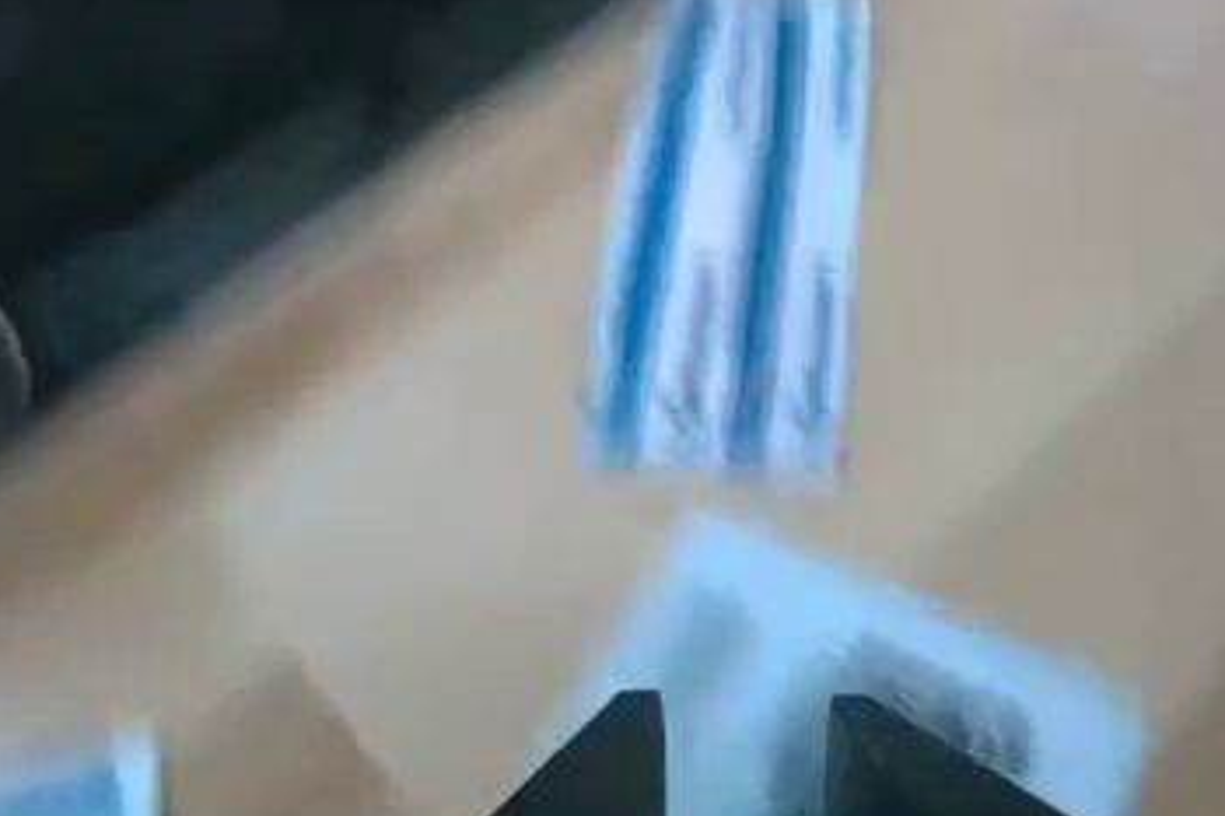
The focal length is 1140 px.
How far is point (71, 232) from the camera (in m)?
0.17
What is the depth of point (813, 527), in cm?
13.6
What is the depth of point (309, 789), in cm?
12.7
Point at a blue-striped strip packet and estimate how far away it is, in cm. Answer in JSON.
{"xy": [726, 292], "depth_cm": 15.4}
